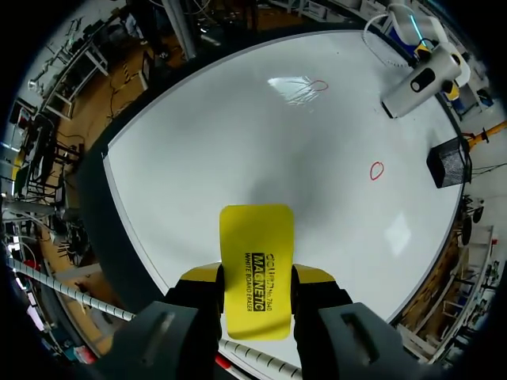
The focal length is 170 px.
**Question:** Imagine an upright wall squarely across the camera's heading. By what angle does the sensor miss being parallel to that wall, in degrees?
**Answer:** about 81 degrees

